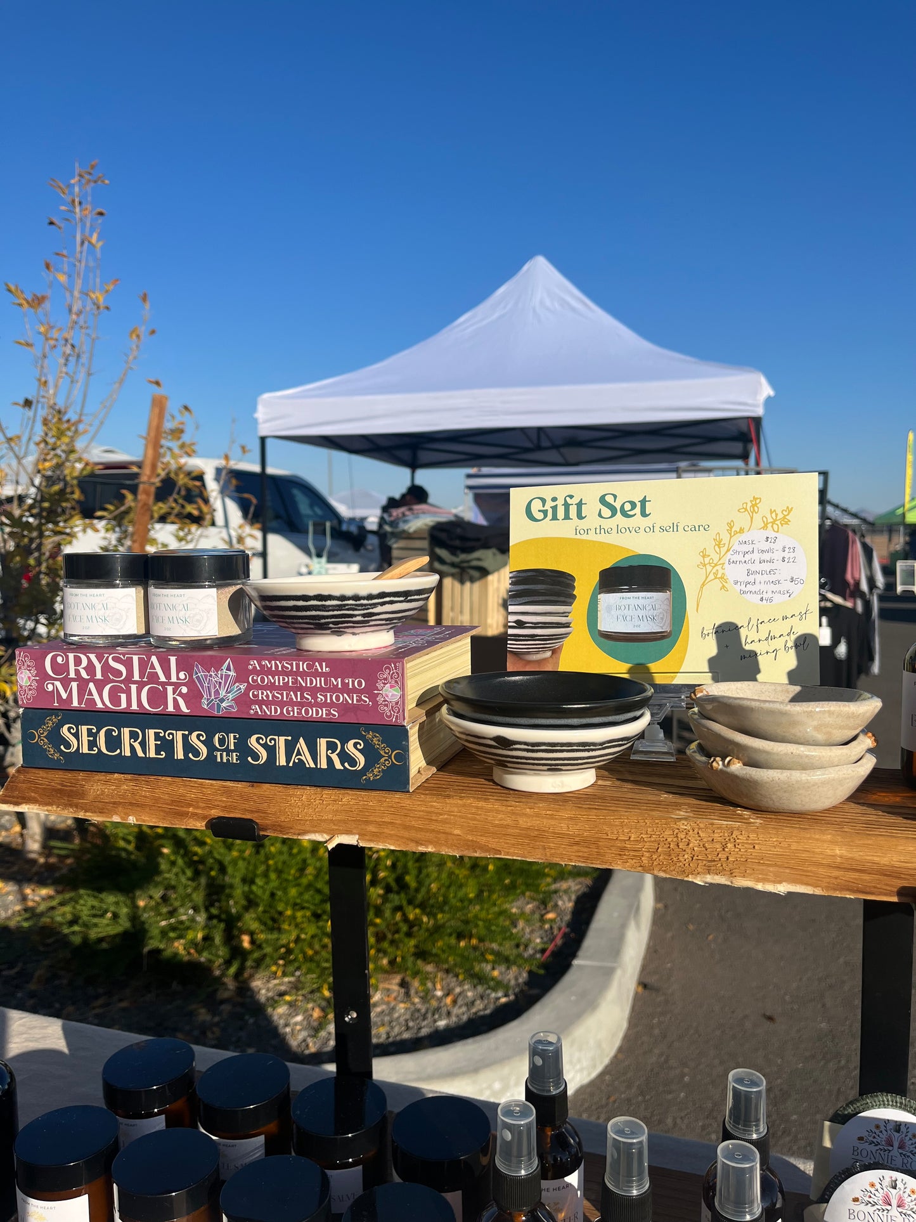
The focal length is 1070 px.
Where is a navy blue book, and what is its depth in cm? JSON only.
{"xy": [238, 749], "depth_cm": 64.1}
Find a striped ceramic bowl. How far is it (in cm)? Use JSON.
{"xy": [545, 752], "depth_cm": 59.2}
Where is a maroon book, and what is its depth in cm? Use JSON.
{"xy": [247, 678], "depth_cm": 63.4}
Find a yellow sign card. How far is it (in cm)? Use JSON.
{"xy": [667, 579], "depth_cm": 79.8}
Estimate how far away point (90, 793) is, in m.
0.657
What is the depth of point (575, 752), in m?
0.593
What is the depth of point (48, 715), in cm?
67.0
